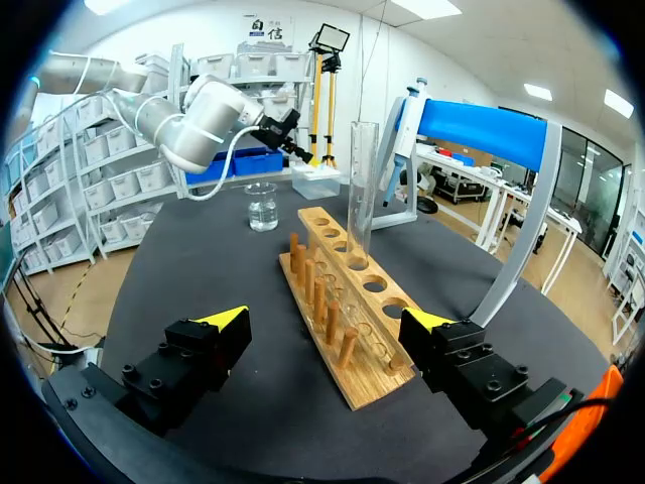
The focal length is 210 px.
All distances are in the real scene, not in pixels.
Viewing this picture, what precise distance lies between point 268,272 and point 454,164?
1843 millimetres

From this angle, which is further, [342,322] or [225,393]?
[342,322]

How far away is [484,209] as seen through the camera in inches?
111.04

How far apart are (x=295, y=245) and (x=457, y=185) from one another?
125.25 inches

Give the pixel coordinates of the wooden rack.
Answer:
(343, 314)

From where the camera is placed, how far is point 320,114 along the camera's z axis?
2138 mm

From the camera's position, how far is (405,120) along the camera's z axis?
27.6cm

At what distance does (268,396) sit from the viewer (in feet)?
0.492

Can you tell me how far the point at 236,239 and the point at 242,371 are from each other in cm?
26.5

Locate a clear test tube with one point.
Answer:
[360,187]

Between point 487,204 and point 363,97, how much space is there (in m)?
2.834

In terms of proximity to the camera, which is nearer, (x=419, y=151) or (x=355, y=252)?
(x=355, y=252)

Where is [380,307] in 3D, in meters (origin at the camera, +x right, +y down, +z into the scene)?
(0.040, 0.054, 0.150)

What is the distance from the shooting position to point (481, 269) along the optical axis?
315 millimetres

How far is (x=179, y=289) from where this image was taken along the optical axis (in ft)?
0.837

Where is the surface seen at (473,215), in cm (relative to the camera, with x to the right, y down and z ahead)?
(211.9, -29.0, 254.9)

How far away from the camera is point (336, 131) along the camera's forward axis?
2341 mm

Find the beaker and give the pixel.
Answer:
[261,206]

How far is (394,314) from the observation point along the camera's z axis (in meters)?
0.245

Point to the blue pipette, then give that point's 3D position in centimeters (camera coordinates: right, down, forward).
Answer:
[403, 132], at (11.7, -15.6, 28.2)
